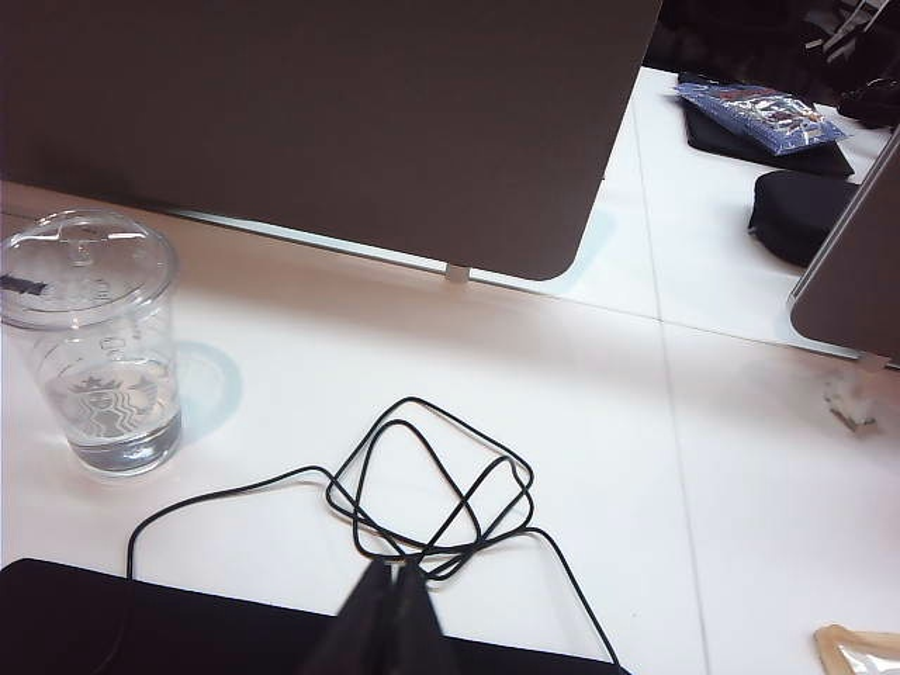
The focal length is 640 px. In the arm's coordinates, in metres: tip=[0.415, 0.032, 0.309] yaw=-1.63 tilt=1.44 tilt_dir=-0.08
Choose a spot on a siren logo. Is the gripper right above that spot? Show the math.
Siren logo: pixel (107, 411)
Spot straight below the gripper: below the picture
Error right in the picture ≈ -0.162 m
Error up in the picture ≈ 0.198 m
Picture right, in the arm's axes = (cos(yaw), sin(yaw)) = (cos(-1.63), sin(-1.63)) = (-0.059, -0.998)
Picture up, in the arm's axes = (-sin(yaw), cos(yaw)) = (0.998, -0.059)
Move = error right * picture right + error up * picture up = -0.162 * (-0.059, -0.998) + 0.198 * (0.998, -0.059) = (0.207, 0.150) m
Goal = tip + move = (0.415, 0.032) + (0.207, 0.150) = (0.622, 0.182) m
Distance to move = sqrt(0.207^2 + 0.150^2) = 0.256 m
Lined up (within 0.02 m)? 0.256 >= 0.02, so no
